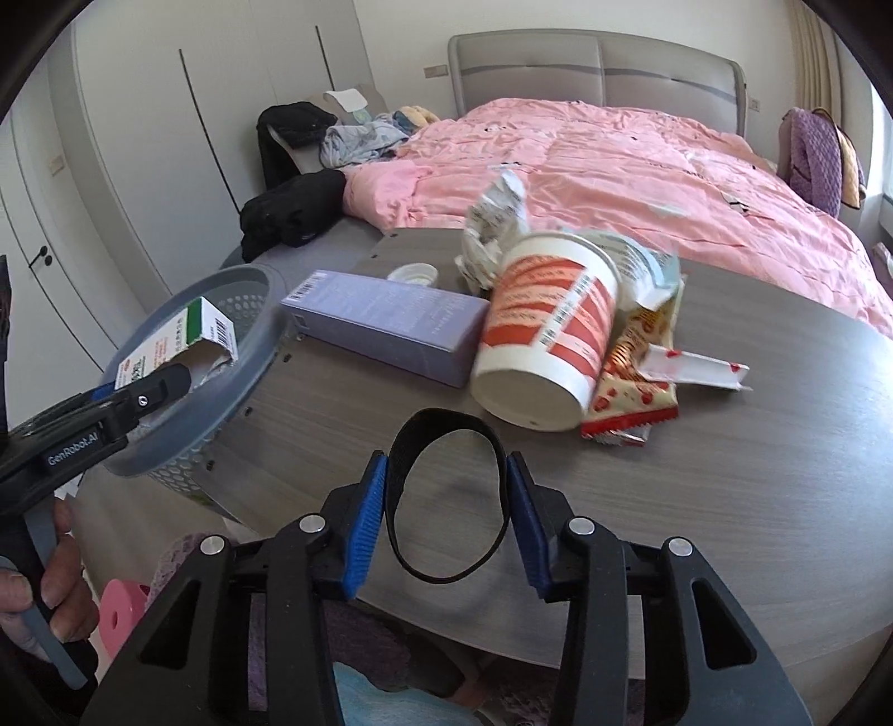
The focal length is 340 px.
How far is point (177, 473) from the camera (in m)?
0.189
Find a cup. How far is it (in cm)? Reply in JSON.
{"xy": [547, 335], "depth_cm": 13.1}
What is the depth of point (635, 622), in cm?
9.7
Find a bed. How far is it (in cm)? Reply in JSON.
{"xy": [642, 162], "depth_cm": 66.8}
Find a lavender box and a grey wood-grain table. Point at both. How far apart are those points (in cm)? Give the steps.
Lavender box: pixel (385, 324), depth: about 19.0 cm
Grey wood-grain table: pixel (726, 475), depth: about 12.6 cm
Offset in the image plane: about 19.3 cm
Depth offset = 19.0 - 12.6 = 6.4 cm
Straight-line distance = sqrt(offset in the image plane^2 + depth offset^2) = sqrt(19.3^2 + 6.4^2) = 20.3 cm
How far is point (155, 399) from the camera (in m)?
0.123
